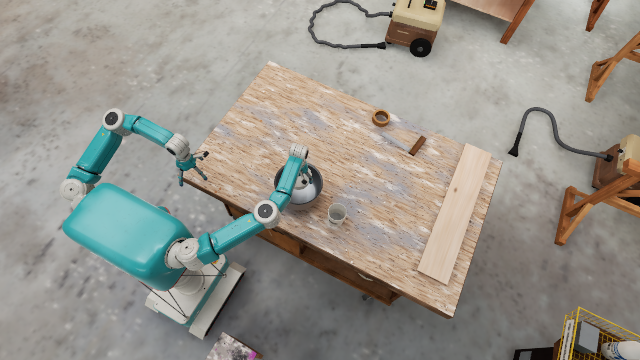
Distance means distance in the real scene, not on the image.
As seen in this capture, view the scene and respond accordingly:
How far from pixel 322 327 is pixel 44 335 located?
1740 mm

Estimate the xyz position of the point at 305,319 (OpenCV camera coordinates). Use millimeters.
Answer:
(-95, 918, 2385)

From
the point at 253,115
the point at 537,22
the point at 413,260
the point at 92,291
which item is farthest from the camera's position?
the point at 537,22

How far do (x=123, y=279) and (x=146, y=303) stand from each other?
0.973 ft

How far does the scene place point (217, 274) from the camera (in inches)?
88.91

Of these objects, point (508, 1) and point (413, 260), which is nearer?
point (413, 260)

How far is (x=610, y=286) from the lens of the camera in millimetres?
2591

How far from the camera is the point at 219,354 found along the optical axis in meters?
1.891

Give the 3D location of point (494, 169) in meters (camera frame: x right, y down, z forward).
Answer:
(0.951, -0.057, 1.975)

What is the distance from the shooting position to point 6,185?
2.701 meters

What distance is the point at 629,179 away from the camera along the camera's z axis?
7.300 feet

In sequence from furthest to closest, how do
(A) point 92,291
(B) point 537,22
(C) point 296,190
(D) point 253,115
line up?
1. (B) point 537,22
2. (A) point 92,291
3. (D) point 253,115
4. (C) point 296,190

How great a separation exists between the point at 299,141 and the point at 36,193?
2127 mm

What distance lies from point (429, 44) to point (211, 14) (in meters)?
2.162

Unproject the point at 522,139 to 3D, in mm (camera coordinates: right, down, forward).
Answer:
(1753, -351, 3138)

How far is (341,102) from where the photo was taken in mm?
2130

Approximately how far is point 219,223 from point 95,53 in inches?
82.69

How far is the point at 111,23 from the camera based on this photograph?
11.525 feet

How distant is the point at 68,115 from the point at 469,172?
3119mm

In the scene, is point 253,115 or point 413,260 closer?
point 413,260

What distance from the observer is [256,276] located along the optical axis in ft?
8.182

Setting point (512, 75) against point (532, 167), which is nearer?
point (532, 167)

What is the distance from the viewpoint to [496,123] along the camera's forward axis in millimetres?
3203
